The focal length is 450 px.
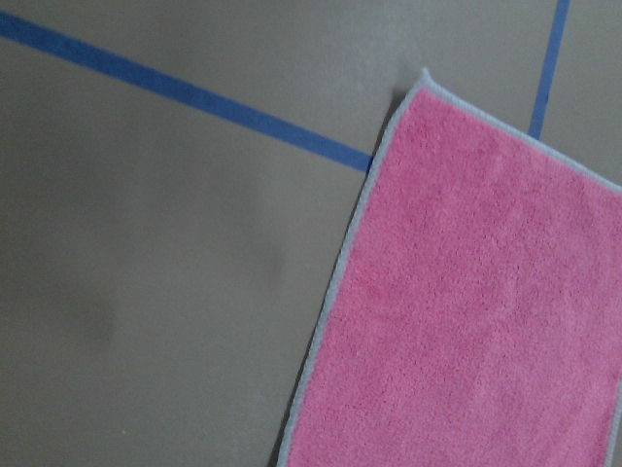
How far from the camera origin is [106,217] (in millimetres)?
173

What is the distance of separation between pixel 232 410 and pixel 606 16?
30.9 centimetres

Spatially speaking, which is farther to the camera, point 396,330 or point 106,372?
point 396,330

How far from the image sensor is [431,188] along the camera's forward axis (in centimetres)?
22.6

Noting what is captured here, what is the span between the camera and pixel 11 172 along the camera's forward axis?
0.161m

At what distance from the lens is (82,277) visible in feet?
0.561

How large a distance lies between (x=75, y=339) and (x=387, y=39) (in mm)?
188

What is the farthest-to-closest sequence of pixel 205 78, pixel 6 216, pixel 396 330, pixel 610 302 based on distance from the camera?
pixel 610 302
pixel 396 330
pixel 205 78
pixel 6 216

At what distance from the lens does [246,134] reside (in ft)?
0.631

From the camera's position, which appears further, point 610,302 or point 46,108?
point 610,302

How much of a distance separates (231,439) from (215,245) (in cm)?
8.4

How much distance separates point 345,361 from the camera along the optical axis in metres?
0.212

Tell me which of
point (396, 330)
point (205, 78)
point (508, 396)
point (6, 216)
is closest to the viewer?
point (6, 216)

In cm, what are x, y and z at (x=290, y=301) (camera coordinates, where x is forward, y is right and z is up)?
(20.2, -0.9, -2.9)

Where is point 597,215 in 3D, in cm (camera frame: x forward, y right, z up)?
(27.2, 17.3, 1.2)

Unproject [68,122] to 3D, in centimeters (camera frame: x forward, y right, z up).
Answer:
(16.7, -9.0, 4.2)

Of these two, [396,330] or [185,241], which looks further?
[396,330]

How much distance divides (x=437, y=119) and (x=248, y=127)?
9.7 centimetres

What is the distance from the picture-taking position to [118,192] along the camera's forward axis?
174 mm

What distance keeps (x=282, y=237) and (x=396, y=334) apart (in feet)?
0.248

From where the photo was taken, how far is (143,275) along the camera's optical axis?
0.588 ft

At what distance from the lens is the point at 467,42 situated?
9.19 inches

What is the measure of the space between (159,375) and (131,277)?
4.1 centimetres
